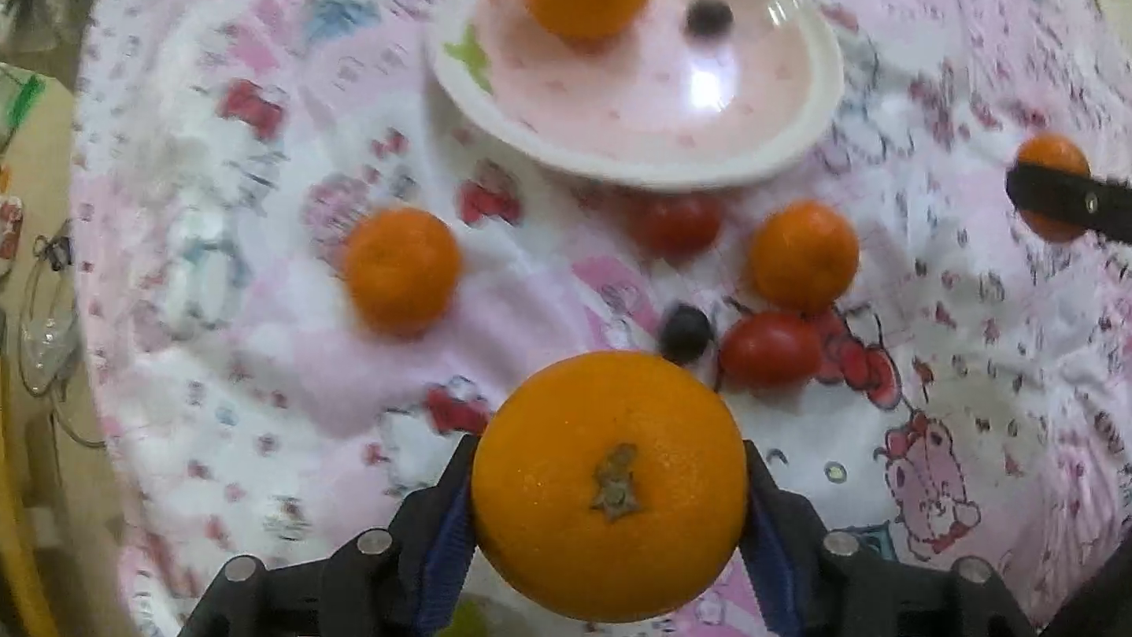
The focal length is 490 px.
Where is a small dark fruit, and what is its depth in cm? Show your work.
Location: (688, 333)
Edge pixels: (663, 324), (708, 347)
Span in the image = sqrt((708 - 663)^2 + (347 - 324)^2) = 51 px
Actual span: about 1.9 cm
Distance from the camera = focal length * actual span / span in the image = 490 * 1.9 / 51 = 18.3 cm
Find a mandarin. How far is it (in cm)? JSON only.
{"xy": [609, 472], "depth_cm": 8.2}
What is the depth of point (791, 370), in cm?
16.8
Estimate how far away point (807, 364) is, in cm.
17.0
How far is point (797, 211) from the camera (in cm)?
17.2
